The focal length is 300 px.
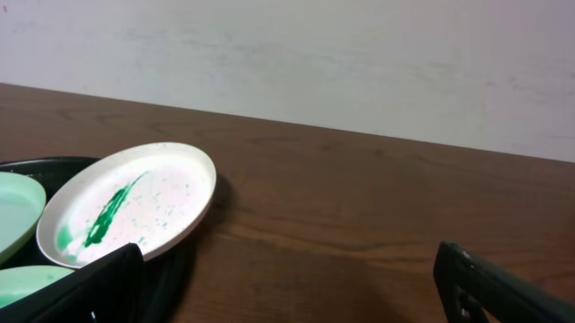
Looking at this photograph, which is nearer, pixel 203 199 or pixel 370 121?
pixel 203 199

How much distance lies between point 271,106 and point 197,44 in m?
0.183

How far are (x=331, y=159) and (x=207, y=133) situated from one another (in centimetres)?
23.2

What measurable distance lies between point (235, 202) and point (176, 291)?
0.138m

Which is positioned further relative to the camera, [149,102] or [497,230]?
[149,102]

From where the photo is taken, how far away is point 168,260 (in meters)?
0.286

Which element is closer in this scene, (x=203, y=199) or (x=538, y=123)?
(x=203, y=199)

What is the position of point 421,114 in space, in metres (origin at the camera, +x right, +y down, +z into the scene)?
(0.258, -0.090, 0.570)

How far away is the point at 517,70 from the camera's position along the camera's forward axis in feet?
1.665

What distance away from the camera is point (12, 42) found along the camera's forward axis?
61.4 centimetres

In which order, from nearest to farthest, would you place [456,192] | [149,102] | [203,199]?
[203,199] → [456,192] → [149,102]

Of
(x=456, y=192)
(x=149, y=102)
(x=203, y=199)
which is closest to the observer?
(x=203, y=199)

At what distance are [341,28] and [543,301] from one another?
0.524m

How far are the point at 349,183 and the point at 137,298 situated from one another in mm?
383

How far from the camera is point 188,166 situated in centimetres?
37.2

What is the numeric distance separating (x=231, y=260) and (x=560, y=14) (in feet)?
1.996

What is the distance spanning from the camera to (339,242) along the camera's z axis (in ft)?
1.120

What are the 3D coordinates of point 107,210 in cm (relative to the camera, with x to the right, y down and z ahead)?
(-19.8, 5.4, 32.1)

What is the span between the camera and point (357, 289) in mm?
289

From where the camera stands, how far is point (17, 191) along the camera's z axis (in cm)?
34.1

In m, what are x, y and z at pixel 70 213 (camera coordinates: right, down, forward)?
(-0.237, 0.057, 0.316)

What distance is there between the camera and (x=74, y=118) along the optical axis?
553 millimetres

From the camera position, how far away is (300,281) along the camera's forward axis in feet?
0.956
